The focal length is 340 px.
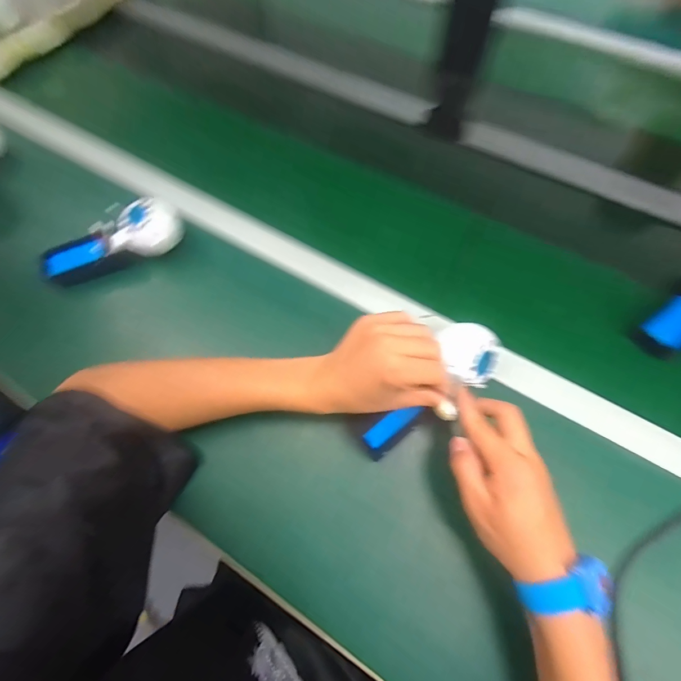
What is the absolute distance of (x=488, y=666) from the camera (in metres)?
0.30

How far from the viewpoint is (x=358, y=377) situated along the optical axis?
0.939ft

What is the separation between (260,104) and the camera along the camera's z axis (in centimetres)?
168.7

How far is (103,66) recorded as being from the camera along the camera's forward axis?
877 millimetres

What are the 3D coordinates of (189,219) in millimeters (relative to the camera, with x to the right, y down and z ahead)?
(-189, -153, 424)

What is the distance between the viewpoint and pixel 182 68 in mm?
1230

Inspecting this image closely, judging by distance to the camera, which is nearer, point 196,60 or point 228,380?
point 228,380

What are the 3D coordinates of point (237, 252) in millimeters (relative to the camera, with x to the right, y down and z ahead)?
(-162, -138, 532)

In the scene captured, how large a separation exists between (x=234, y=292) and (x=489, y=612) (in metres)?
0.53

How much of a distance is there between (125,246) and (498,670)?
581mm

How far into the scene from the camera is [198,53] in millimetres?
1223

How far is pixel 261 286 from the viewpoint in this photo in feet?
2.01

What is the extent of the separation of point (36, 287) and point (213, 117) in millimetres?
1374

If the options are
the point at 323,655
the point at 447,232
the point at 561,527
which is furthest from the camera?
the point at 447,232

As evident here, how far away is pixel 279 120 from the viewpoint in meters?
1.73

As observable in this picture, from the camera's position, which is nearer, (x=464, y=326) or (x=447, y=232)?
(x=464, y=326)

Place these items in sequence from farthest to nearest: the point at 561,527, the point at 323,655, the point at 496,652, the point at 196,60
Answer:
the point at 196,60
the point at 323,655
the point at 496,652
the point at 561,527

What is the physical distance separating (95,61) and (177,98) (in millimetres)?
446

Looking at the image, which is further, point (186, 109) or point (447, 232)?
point (186, 109)

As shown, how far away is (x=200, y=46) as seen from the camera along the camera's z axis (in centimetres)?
120.6

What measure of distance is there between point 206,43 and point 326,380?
1522 mm

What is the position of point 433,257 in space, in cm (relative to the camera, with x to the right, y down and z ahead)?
(22.3, -20.0, 81.1)

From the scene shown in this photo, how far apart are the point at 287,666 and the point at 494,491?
0.939 feet
